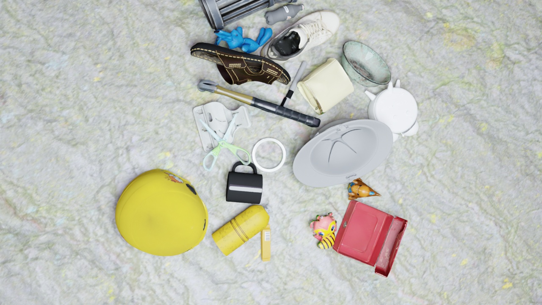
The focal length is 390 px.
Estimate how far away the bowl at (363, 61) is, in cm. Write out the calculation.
Edge pixels: (344, 43), (386, 84)
Real size across the view ≈ 15.8 cm
Size in the image = √((386 − 344)² + (84 − 43)²) = 59 px
Distance = focal length × real size ÷ size in the image = 390 × 15.8 ÷ 59 = 104.4 cm
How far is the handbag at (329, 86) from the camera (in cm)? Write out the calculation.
Edge pixels: (306, 101), (345, 71)
Real size across the view ≈ 13.0 cm
Size in the image = √((345 − 306)² + (101 − 71)²) = 49 px
Distance = focal length × real size ÷ size in the image = 390 × 13.0 ÷ 49 = 103.5 cm
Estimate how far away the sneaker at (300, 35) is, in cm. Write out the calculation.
Edge pixels: (260, 55), (338, 16)
Real size across the view ≈ 22.8 cm
Size in the image = √((338 − 260)² + (55 − 16)²) = 87 px
Distance = focal length × real size ÷ size in the image = 390 × 22.8 ÷ 87 = 102.2 cm
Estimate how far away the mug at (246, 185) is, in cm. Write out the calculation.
Edge pixels: (240, 161), (240, 202)
Real size across the view ≈ 10.8 cm
Size in the image = 202 − 161 = 41 px
Distance = focal length × real size ÷ size in the image = 390 × 10.8 ÷ 41 = 102.7 cm
